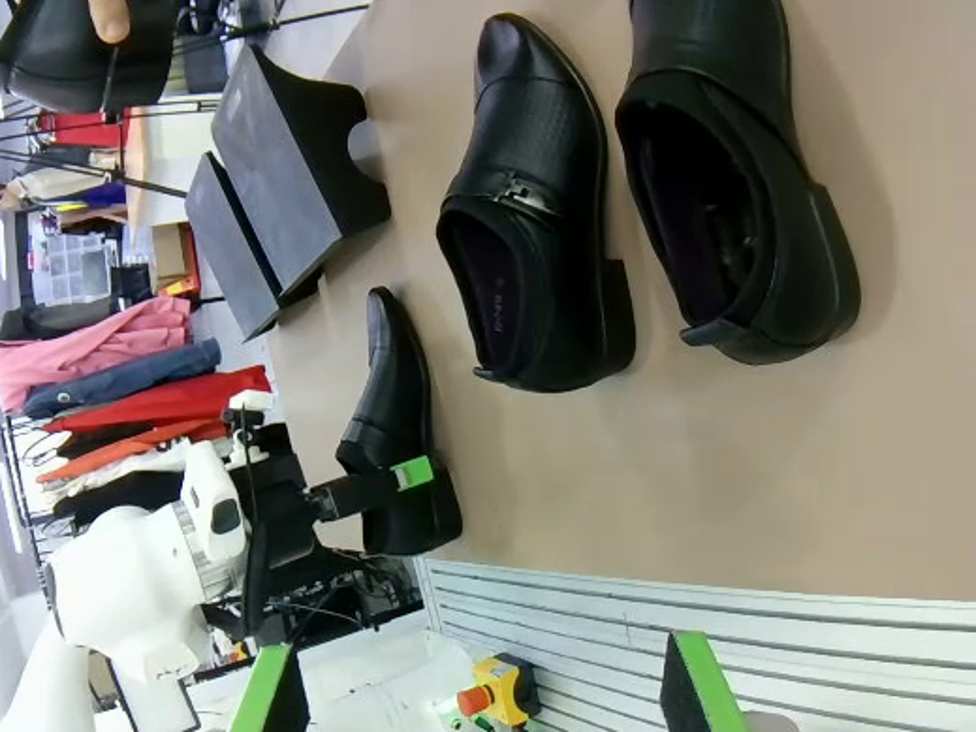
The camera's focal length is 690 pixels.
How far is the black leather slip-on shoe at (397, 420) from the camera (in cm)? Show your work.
Physical span ≈ 8.8 cm
Opposite edges: (345, 433), (431, 413)
Apparent span = √((431 - 345)² + (433 - 413)²) = 88 px
Depth = focal length × physical span / apparent span = 690 × 8.8 / 88 = 69.0 cm
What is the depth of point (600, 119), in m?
0.399
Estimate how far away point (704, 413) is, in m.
0.395
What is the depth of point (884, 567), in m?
0.308
